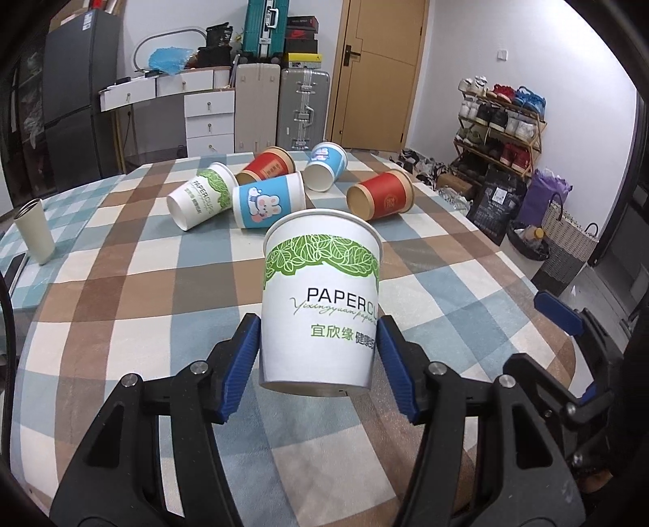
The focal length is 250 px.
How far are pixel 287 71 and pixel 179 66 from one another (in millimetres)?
754

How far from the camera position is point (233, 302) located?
21.9 centimetres

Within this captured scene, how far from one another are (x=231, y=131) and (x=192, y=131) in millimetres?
282

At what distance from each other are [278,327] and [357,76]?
8.285ft

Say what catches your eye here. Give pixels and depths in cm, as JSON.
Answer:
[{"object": "white cup", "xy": [321, 300], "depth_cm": 9.9}, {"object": "tablecloth", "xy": [122, 292], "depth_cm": 20.1}]

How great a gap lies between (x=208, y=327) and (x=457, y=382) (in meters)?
0.191

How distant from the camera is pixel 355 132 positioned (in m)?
2.304

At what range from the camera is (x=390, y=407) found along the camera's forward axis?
15.5 centimetres

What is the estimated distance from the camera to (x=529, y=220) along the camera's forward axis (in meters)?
1.101

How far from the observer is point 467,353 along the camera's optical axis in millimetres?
195

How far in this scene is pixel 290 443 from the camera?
0.130 meters

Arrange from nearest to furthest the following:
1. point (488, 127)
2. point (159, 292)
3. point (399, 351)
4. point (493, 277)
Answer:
point (399, 351), point (159, 292), point (493, 277), point (488, 127)

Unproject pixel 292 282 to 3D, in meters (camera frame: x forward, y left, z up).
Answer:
(0.105, 0.011, -0.012)

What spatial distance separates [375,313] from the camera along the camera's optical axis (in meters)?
0.112

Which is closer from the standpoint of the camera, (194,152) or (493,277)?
(493,277)

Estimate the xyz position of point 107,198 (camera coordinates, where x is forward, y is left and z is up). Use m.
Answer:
(0.346, 0.411, 0.109)

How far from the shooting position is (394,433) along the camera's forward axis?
0.139 meters

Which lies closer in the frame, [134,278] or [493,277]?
[134,278]
